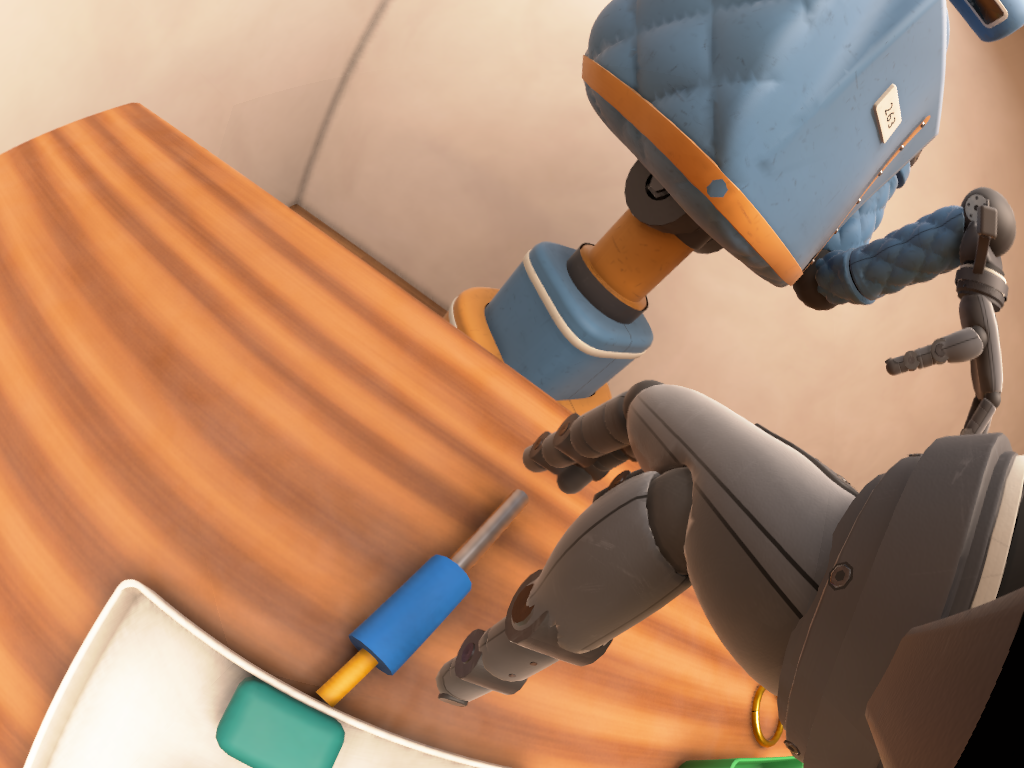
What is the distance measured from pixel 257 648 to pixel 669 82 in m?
0.456

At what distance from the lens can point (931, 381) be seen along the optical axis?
1092 millimetres

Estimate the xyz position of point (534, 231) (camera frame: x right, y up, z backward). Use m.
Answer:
(0.074, 0.501, -1.290)

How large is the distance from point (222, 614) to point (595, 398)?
0.597 metres

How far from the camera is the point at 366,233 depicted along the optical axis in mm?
1448

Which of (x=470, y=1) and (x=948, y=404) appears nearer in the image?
(x=470, y=1)

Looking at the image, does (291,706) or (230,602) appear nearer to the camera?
(291,706)

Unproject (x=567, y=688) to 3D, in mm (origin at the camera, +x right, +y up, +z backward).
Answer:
(32, -178, -194)

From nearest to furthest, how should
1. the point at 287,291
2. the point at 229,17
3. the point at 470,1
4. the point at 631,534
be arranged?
the point at 631,534
the point at 287,291
the point at 229,17
the point at 470,1

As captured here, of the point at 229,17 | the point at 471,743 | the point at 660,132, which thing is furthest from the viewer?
the point at 229,17

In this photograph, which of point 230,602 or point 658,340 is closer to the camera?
point 230,602

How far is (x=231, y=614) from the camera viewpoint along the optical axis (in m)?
0.130

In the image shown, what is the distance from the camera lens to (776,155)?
0.808 feet

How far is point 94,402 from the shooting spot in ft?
0.430

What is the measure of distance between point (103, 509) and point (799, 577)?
0.778ft

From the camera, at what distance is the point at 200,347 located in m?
0.186

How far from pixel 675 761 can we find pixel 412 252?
155.4 centimetres

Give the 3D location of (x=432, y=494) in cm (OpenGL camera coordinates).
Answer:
(-4.5, -6.3, -22.6)

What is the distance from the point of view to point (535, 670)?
0.325 ft

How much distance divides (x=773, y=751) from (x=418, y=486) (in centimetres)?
43.2

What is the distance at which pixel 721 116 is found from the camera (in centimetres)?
23.6

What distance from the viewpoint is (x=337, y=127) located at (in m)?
1.194

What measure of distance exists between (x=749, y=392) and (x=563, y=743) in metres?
1.550
